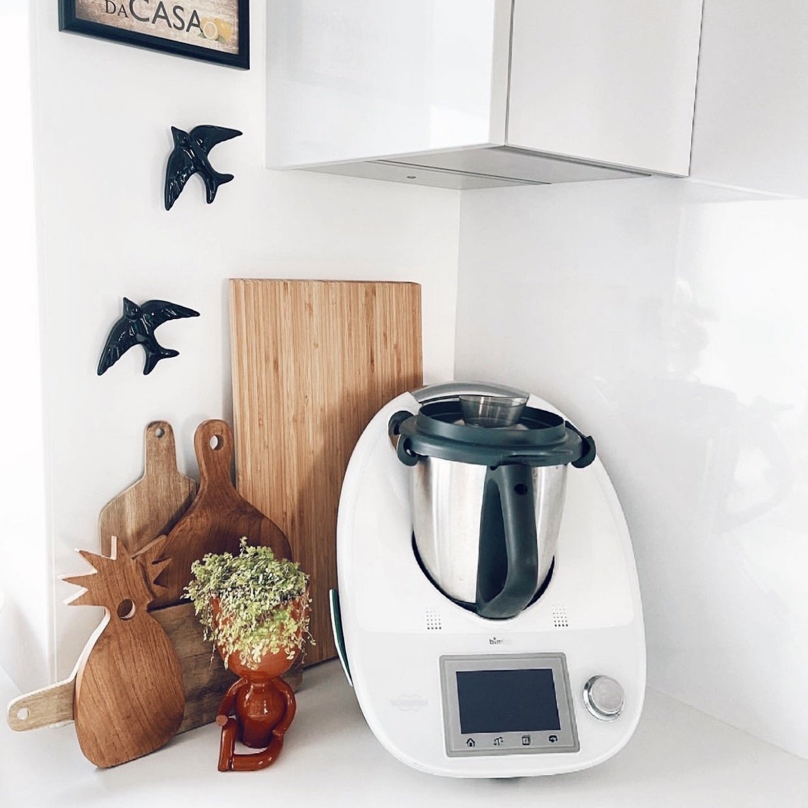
**Does the wall-mounted bird ornament at pixel <141, 332> fall at a range of less than 200 cm from the camera? Answer yes or no.**
Yes

**From the camera, how far is the thermomix appliance at pixel <486, 586>? A rough figure will do.**
136 cm

**the depth at the surface at <707, 558>? A rough figure will do.**
147 cm

